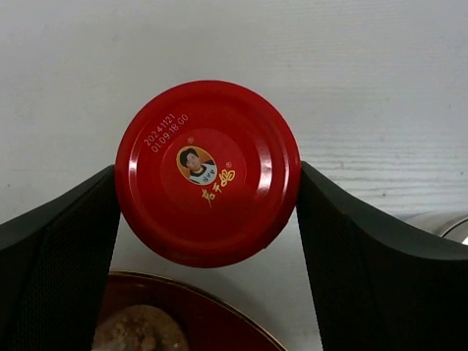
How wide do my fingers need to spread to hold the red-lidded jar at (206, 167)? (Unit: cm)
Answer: 6.3 centimetres.
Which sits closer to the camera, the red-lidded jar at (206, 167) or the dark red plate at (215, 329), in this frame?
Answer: The red-lidded jar.
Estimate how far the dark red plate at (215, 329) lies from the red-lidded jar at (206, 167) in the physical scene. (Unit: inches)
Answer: 5.9 inches.
